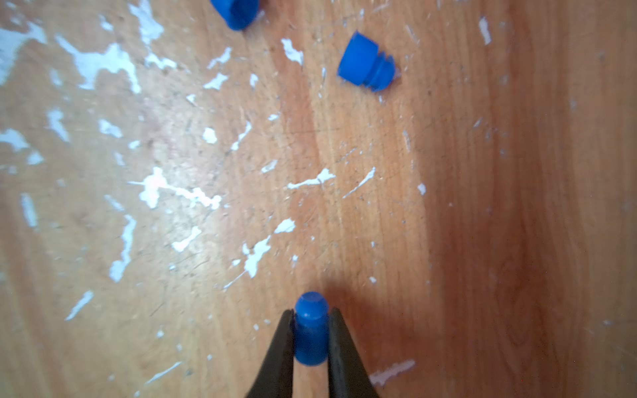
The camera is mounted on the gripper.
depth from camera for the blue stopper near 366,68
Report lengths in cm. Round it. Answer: 9 centimeters
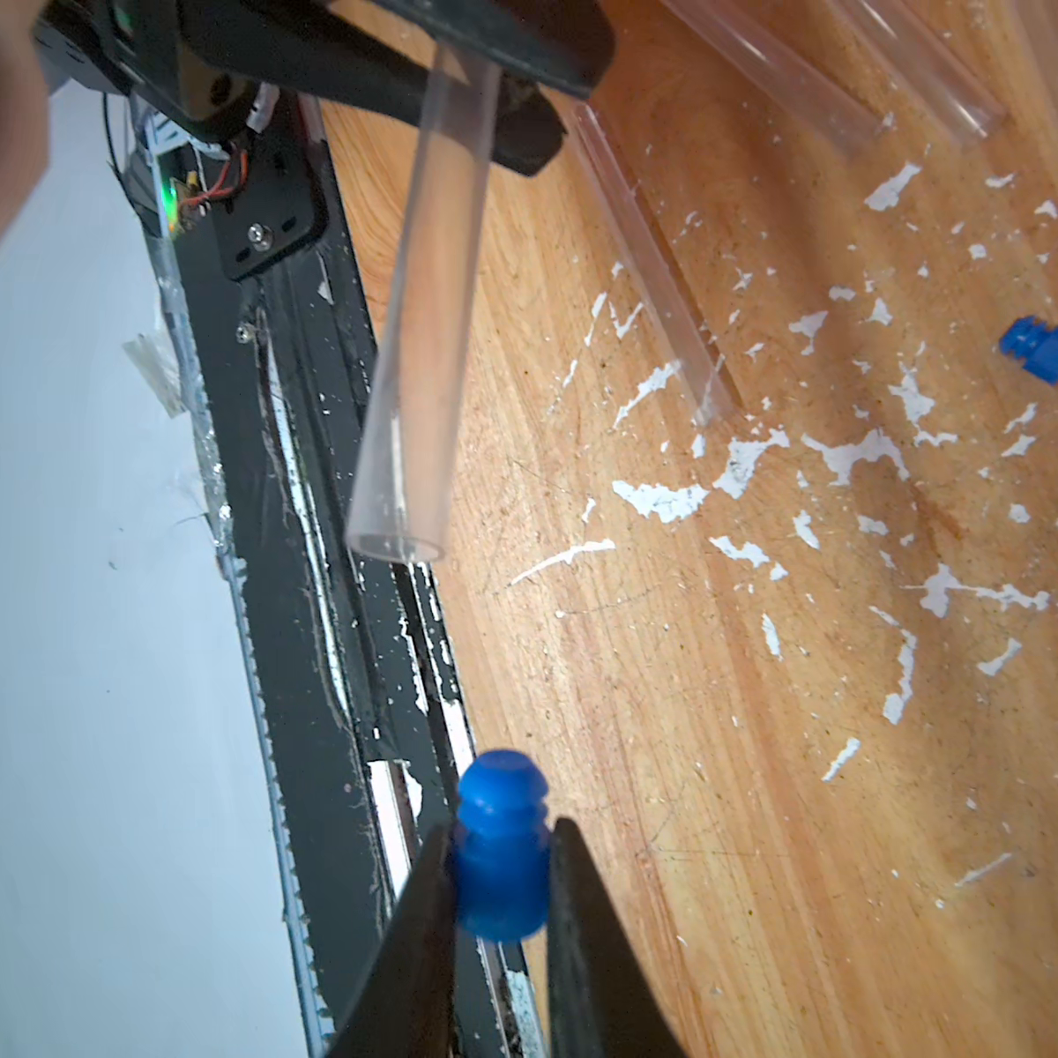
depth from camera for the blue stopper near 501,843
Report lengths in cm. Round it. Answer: 8 centimeters
